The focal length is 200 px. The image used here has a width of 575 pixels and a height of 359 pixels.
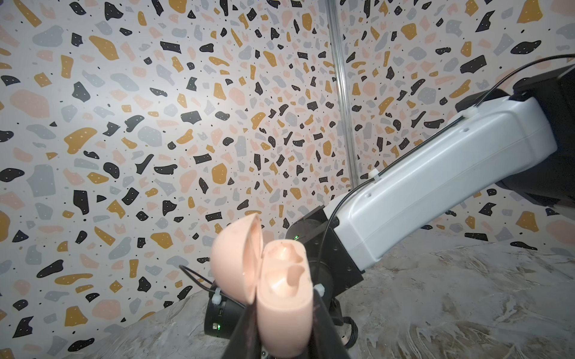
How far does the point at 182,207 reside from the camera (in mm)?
636

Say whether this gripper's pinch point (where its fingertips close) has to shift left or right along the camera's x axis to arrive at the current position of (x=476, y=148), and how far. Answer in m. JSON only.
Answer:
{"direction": "right", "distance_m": 0.159}

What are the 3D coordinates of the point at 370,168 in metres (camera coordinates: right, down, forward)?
(0.405, -0.091, 0.937)

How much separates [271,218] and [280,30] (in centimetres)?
67.3

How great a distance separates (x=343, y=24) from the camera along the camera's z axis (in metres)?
0.858

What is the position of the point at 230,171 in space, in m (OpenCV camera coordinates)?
(-0.186, -0.057, 0.709)

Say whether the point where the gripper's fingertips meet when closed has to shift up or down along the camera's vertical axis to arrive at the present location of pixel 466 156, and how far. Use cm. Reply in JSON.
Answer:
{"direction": "up", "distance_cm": 7.7}

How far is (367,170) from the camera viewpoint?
95.0 cm

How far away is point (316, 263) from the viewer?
0.170 meters

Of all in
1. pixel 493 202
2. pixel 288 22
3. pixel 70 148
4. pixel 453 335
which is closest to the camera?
pixel 453 335

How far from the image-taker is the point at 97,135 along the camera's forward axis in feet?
1.697

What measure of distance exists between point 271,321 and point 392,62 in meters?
0.935

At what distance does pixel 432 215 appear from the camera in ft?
0.588

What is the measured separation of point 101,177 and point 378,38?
1.011 m

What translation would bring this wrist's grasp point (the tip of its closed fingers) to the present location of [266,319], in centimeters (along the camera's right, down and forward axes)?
(-0.5, -1.1, -2.8)

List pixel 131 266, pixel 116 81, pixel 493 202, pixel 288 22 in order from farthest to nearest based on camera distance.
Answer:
pixel 288 22 > pixel 493 202 > pixel 131 266 > pixel 116 81

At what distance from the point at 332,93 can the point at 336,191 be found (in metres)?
0.422

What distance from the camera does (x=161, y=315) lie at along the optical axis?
0.571 meters

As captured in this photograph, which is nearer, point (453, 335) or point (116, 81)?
point (453, 335)

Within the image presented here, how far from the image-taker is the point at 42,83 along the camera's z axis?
463 mm

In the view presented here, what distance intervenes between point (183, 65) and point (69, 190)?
1.413 feet

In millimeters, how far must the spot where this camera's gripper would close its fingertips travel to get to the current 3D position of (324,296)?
82

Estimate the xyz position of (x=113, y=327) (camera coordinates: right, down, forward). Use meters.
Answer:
(-0.470, 0.354, 0.555)

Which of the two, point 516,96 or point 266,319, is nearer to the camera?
point 266,319

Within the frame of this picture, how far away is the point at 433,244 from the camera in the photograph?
24.62 inches

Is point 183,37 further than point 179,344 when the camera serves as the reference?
Yes

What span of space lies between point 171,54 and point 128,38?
10.0 centimetres
